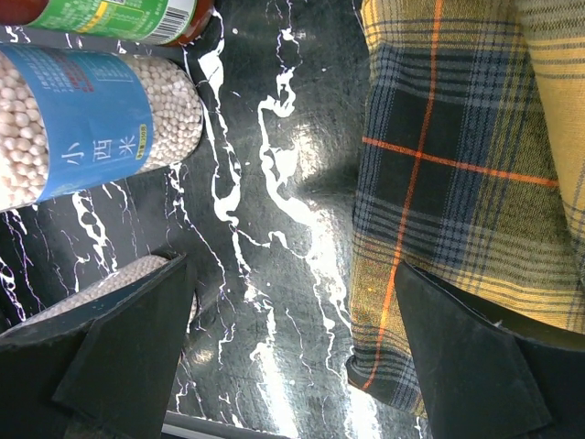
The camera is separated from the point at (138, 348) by 9.8 centimeters.
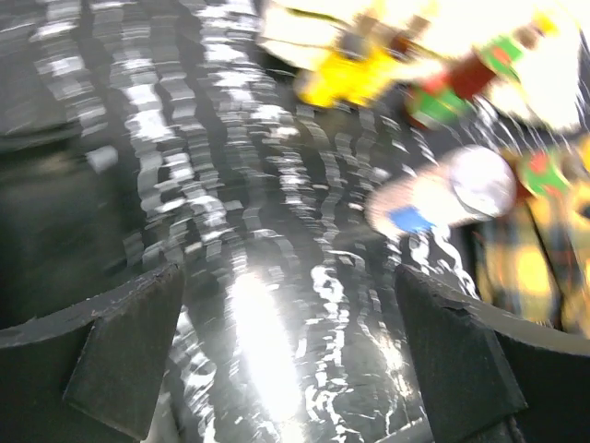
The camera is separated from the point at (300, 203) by 40.2 centimeters.
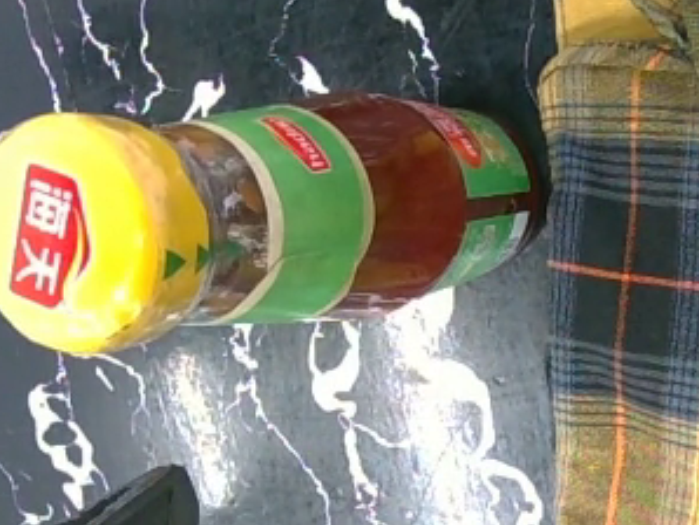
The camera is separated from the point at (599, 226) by 26.4 centimeters.
